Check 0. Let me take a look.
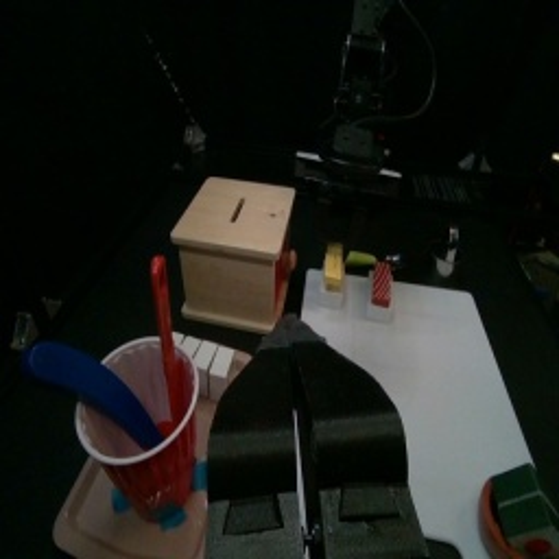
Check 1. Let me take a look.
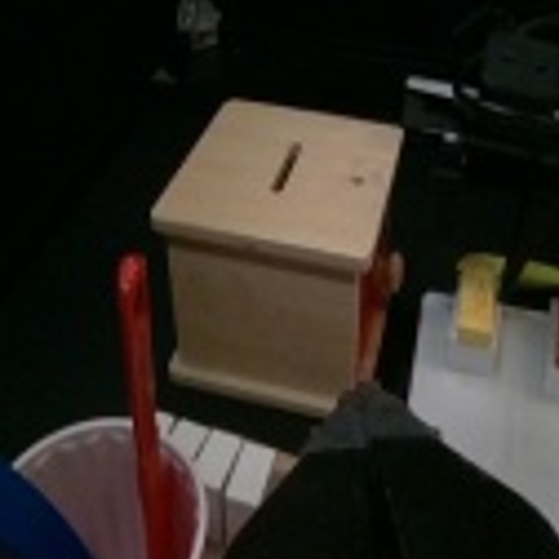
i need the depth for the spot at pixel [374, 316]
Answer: 531 millimetres
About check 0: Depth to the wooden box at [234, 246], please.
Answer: 446 millimetres
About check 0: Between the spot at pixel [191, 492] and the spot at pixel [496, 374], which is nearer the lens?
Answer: The spot at pixel [191, 492]
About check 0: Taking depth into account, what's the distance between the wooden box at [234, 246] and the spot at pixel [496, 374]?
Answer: 368 millimetres
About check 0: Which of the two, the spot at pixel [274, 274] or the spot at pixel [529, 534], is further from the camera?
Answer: The spot at pixel [274, 274]
